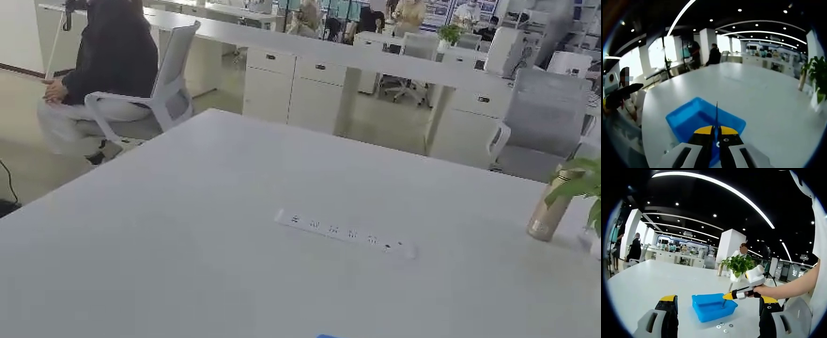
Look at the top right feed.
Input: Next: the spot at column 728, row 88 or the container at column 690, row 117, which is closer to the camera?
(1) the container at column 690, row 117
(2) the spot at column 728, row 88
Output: 1
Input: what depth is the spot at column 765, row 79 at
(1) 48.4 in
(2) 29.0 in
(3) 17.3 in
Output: 3
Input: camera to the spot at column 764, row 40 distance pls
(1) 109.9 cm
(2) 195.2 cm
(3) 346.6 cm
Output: 3
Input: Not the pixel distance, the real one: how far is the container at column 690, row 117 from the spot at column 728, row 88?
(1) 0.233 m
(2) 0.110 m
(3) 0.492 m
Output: 1
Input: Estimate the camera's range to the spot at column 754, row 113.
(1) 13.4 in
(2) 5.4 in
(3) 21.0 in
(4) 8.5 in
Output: 4
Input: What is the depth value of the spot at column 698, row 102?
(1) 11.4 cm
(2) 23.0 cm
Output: 2
